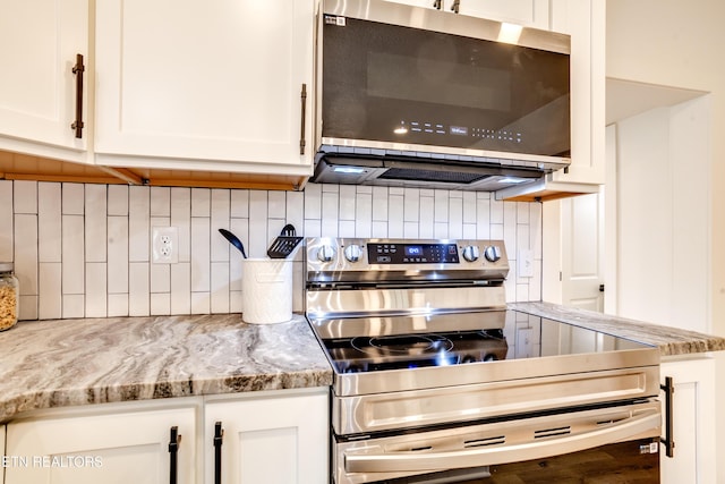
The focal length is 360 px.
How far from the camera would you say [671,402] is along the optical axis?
3.38ft

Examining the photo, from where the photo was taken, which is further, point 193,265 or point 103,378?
point 193,265

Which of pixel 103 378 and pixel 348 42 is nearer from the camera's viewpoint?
pixel 103 378

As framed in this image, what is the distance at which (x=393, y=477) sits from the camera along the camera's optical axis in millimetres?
758

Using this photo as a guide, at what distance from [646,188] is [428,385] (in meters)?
2.27

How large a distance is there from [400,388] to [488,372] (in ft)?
0.70

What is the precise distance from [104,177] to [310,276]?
29.5 inches

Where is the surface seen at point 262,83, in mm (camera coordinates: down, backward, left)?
(-451, -1038, 285)

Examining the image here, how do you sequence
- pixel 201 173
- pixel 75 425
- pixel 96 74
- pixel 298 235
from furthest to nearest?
pixel 298 235, pixel 201 173, pixel 96 74, pixel 75 425

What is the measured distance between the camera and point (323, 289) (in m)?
1.29

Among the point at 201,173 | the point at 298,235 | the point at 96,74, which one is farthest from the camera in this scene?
the point at 298,235

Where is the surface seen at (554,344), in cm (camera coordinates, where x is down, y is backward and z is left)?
(28, -102, -54)

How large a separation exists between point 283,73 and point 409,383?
2.95ft

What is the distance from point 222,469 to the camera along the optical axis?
2.45 feet

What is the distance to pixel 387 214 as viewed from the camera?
4.89ft

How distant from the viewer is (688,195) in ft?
6.55

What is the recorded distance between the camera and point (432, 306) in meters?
1.39

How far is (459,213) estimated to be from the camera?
157 centimetres

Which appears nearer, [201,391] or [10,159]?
[201,391]

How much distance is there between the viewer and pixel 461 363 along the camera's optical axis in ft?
2.76

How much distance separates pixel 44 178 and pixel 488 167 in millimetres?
1451

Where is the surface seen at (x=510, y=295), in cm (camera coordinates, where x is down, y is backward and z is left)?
(24, -162, -66)

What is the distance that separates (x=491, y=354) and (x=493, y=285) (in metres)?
0.61
